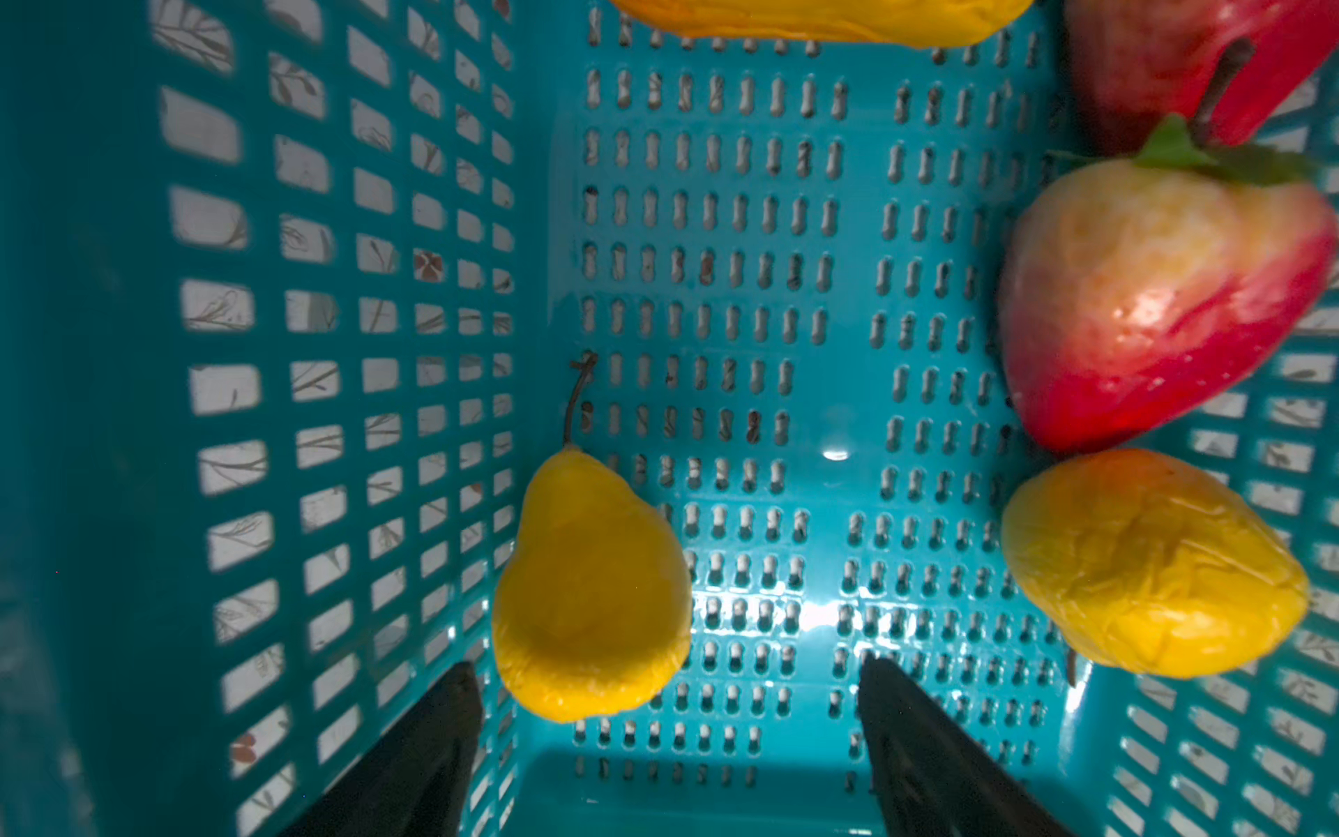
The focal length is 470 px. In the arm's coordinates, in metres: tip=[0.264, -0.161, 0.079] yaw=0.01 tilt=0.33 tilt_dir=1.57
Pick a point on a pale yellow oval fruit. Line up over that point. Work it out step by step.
Pale yellow oval fruit: at (593, 602)
Where the gripper would land: (665, 643)
Error right in the picture: about -0.017 m
Error up in the picture: about 0.009 m
Picture right, in the arm's axes = (cos(yaw), sin(yaw)) = (cos(0.01), sin(0.01)) = (1.000, 0.010)
Picture up, in the arm's axes = (-sin(yaw), cos(yaw)) = (-0.010, 1.000)
Move = error right * picture right + error up * picture up = -0.017 * (1.000, 0.010) + 0.009 * (-0.010, 1.000) = (-0.017, 0.009) m
New position = tip + move = (0.264, -0.161) + (-0.017, 0.009) = (0.247, -0.152) m
Length of the move = sqrt((-0.017)^2 + 0.009^2) = 0.019 m
Lined up to begin with (within 0.02 m)? 0.019 < 0.02, so yes
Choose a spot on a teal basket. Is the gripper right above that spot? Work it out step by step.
Teal basket: at (341, 210)
Where the gripper would land: (665, 643)
Error right in the picture: about -0.055 m
Error up in the picture: about 0.086 m
Picture right, in the arm's axes = (cos(yaw), sin(yaw)) = (cos(0.01), sin(0.01)) = (1.000, 0.010)
Picture up, in the arm's axes = (-sin(yaw), cos(yaw)) = (-0.010, 1.000)
Move = error right * picture right + error up * picture up = -0.055 * (1.000, 0.010) + 0.086 * (-0.010, 1.000) = (-0.056, 0.085) m
New position = tip + move = (0.264, -0.161) + (-0.056, 0.085) = (0.208, -0.076) m
Length of the move = sqrt((-0.056)^2 + 0.085^2) = 0.102 m
Lined up (within 0.02 m)? 0.102 >= 0.02, so no
